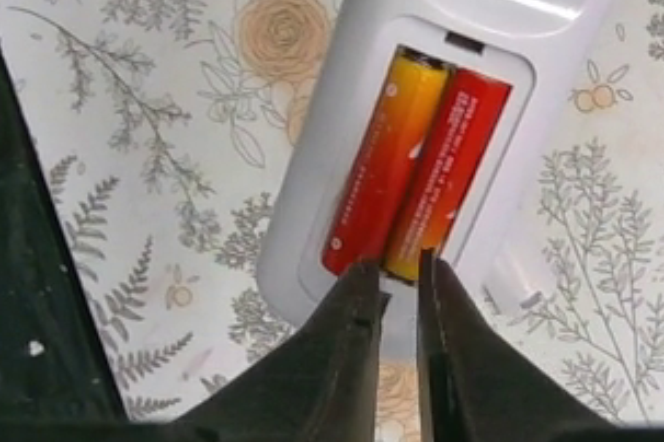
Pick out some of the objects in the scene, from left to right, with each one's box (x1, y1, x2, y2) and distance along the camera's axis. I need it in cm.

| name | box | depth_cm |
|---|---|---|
| red battery | [322, 48, 449, 276] | 15.7 |
| red battery | [383, 70, 511, 282] | 15.1 |

